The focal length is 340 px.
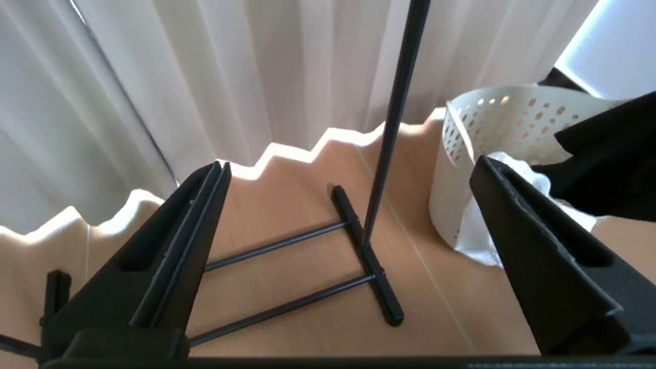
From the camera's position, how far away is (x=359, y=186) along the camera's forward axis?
1035mm

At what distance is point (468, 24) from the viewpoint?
0.922m

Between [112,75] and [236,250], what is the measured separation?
0.499 meters

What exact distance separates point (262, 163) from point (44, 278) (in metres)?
0.641

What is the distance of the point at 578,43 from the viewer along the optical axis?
115.5cm

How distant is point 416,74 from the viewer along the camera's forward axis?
1002 mm

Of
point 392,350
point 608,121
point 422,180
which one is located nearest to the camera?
point 608,121

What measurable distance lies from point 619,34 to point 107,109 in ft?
4.729

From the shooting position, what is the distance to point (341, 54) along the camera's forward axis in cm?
90.7

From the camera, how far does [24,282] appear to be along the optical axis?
0.850 meters

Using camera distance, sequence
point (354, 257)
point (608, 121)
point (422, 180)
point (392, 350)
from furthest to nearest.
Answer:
point (422, 180), point (354, 257), point (392, 350), point (608, 121)

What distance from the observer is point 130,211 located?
970mm

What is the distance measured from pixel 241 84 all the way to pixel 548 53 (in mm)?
1060

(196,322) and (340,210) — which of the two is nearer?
(196,322)

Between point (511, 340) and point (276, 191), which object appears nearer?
point (511, 340)

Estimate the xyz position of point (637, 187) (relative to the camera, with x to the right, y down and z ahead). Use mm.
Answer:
(545, 8, 582)

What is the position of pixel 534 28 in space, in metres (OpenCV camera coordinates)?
(0.649, -0.477, 1.034)

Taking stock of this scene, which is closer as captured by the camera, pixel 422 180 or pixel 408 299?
pixel 408 299

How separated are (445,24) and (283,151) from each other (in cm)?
58.5

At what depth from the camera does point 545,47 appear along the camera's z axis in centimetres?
113.1

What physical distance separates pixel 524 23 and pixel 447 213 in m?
0.657

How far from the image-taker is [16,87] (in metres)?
0.640

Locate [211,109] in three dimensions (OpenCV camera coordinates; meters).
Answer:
(-0.282, -0.185, 0.846)
